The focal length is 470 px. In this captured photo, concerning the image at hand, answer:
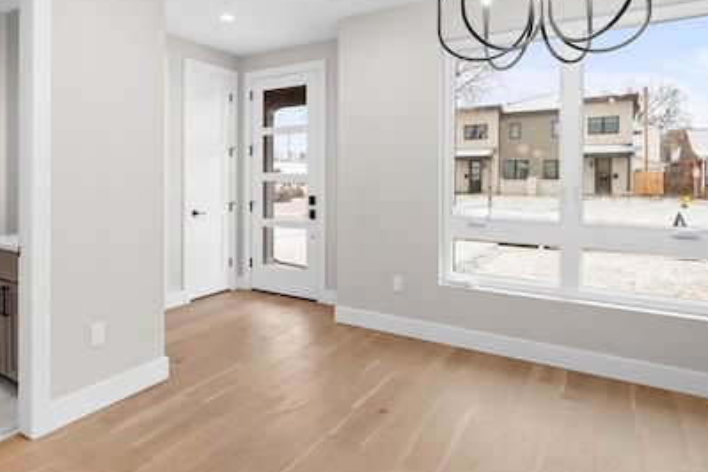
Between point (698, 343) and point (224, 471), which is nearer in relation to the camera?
point (224, 471)

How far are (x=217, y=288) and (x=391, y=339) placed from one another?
223cm

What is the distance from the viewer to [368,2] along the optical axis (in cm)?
360

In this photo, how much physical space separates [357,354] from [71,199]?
7.24 ft

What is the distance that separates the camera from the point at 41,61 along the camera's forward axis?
2077 mm

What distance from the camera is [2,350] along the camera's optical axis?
2.68 metres

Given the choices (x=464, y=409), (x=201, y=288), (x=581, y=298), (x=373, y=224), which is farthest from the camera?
(x=201, y=288)

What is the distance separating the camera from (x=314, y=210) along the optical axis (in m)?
4.87

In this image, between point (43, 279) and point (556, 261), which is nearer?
point (43, 279)

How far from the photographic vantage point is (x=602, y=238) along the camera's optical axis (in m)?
3.34

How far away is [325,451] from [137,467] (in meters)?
0.85

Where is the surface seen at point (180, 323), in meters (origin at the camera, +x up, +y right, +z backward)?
(-0.76, -1.55, -4.09)

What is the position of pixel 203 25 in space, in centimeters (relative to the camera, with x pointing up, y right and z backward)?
(196, -141, -400)

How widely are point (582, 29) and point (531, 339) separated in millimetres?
2198

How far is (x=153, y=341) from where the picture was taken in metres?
2.89

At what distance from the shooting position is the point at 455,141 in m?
3.76

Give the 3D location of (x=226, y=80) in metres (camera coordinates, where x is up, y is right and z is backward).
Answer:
(1.77, -1.46, -4.98)

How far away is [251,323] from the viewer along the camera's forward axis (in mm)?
4157

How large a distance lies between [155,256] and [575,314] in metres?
2.81

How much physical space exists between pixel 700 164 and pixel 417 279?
1989 millimetres

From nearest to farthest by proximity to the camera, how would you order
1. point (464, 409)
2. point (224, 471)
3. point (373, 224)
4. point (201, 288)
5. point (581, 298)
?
point (224, 471)
point (464, 409)
point (581, 298)
point (373, 224)
point (201, 288)

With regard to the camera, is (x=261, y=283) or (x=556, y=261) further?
(x=261, y=283)

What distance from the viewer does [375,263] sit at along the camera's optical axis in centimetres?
408
